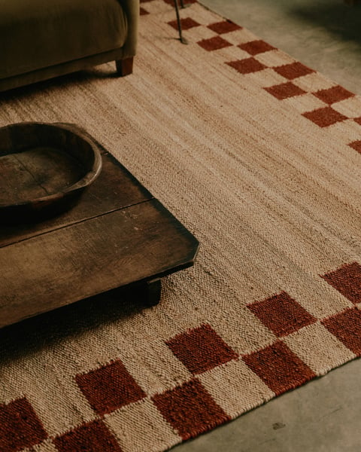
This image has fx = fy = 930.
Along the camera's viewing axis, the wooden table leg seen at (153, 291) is 2.15 meters out.
